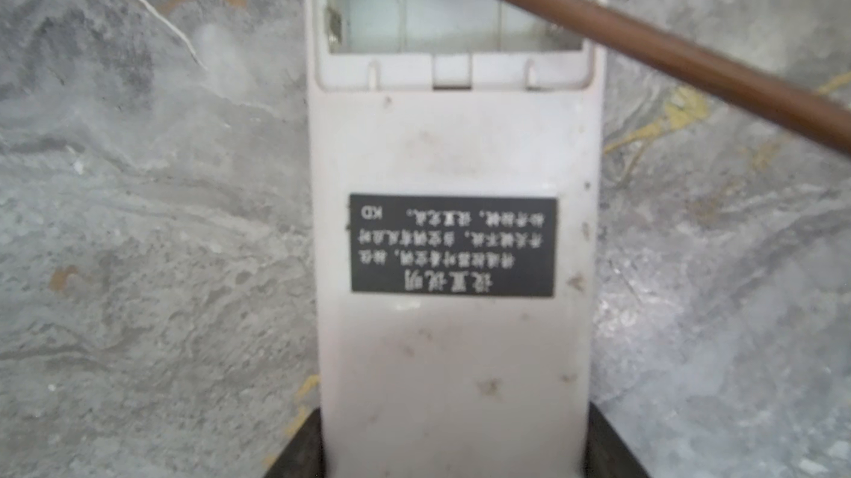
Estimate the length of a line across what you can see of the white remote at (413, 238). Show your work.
Real size ≈ 5.1 cm
Edge pixels: (313, 238), (596, 238)
Size in the image = 596 - 313 = 283 px
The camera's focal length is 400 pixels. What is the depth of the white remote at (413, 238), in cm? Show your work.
Depth = focal length × real size / size in the image = 400 × 5.1 / 283 = 7.2 cm
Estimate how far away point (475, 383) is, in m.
0.075
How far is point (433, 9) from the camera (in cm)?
7.7
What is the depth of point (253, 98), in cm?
9.0
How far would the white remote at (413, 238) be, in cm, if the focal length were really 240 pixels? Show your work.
Depth = focal length × real size / size in the image = 240 × 5.1 / 283 = 4.3 cm
